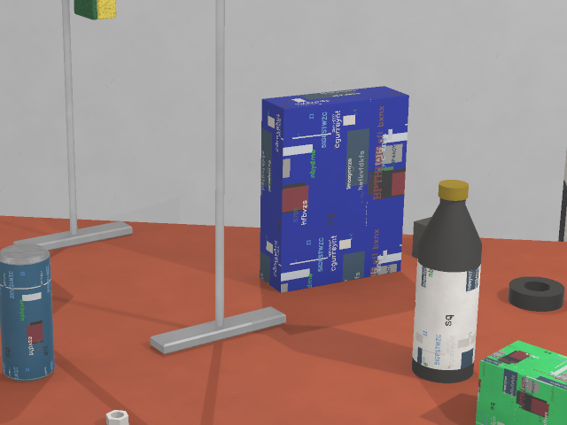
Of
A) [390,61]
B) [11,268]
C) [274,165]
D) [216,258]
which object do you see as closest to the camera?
[11,268]

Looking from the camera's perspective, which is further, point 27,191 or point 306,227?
point 27,191

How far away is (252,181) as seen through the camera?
1969 millimetres

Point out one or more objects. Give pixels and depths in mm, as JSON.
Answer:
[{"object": "box", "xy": [332, 186], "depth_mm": 1553}, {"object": "can", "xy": [26, 312], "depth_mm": 1291}]

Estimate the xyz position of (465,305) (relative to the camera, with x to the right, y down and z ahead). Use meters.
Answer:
(0.185, 0.095, 1.309)

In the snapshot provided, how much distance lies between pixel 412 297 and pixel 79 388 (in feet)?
1.465

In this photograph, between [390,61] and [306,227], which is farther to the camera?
[390,61]

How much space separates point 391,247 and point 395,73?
0.372 metres

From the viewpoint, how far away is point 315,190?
1.543 m

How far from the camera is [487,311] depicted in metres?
1.519

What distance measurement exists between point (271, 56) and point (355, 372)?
0.687 m

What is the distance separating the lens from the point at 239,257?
1679 millimetres

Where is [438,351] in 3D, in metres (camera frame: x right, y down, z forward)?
(0.158, 0.142, 1.323)

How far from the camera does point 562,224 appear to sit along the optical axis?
113.79 inches

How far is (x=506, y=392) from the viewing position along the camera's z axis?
1.210 metres

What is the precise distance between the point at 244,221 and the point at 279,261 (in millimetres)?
443

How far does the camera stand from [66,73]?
164.8 cm

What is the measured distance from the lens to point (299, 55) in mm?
1901
